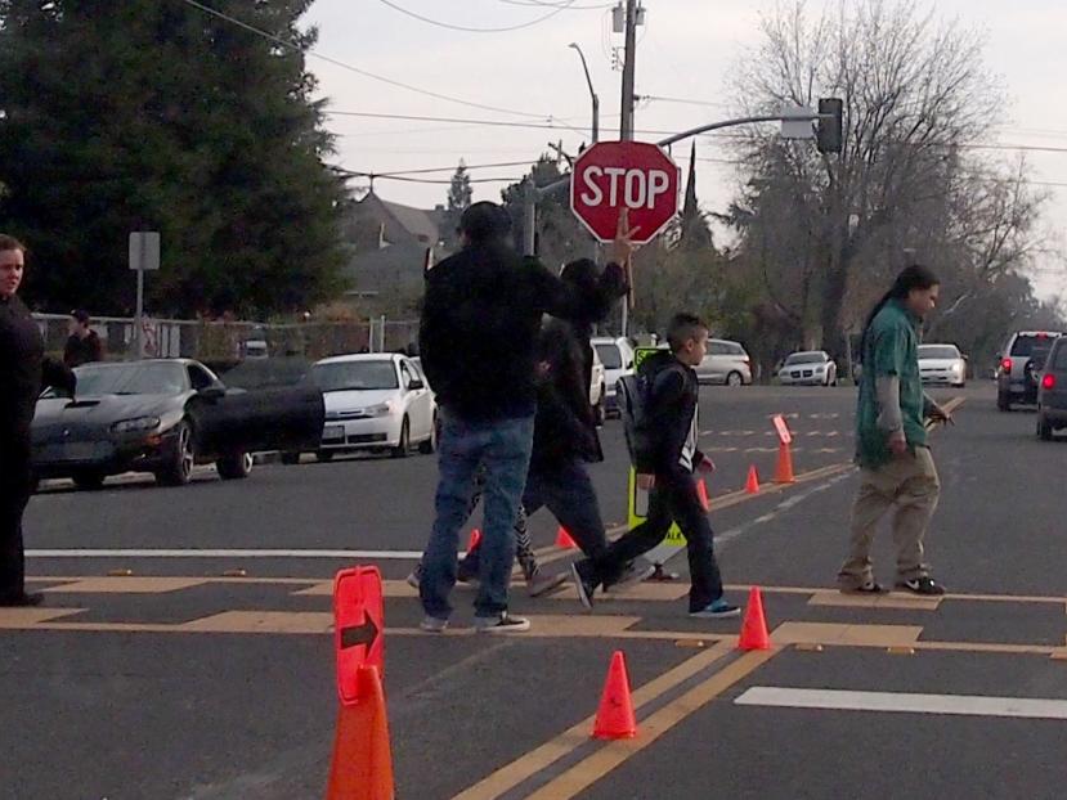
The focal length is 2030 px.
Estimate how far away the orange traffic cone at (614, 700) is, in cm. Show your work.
Endpoints: (622, 651), (610, 740)
Physical size ≈ 32.7 cm
Size in pixels = √((622 - 610)² + (740 - 651)²) = 90 px
Distance from the camera = focal length · physical size / size in pixels = 2030 · 32.7 / 90 = 737.6 cm
